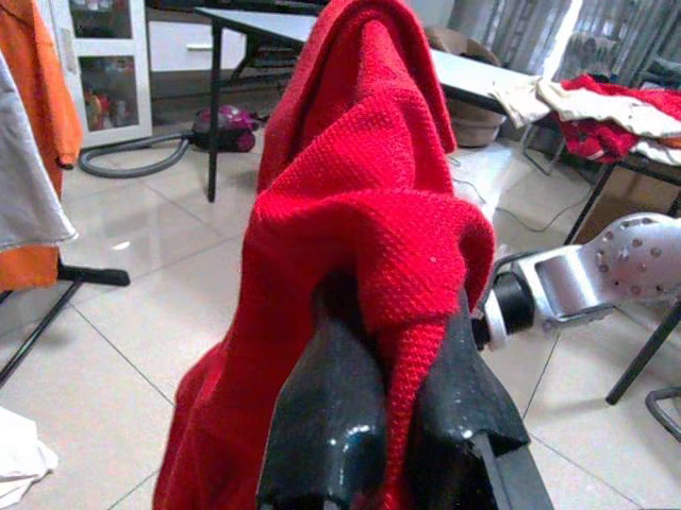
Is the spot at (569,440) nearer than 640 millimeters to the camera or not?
No.
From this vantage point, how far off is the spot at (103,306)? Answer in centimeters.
113.1 centimeters.
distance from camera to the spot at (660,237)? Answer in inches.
I'd estimate 11.0 inches.
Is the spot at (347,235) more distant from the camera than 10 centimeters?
No.
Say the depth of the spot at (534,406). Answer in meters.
Close to 1.188 meters.
